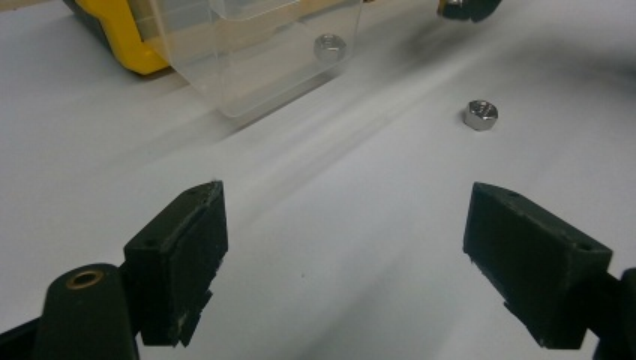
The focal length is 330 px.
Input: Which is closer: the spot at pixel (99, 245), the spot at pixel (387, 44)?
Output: The spot at pixel (99, 245) is the nearer one.
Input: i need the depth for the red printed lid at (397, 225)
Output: I can't find the red printed lid in this picture.
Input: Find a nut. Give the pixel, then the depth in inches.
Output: (480, 114), 9.5 inches
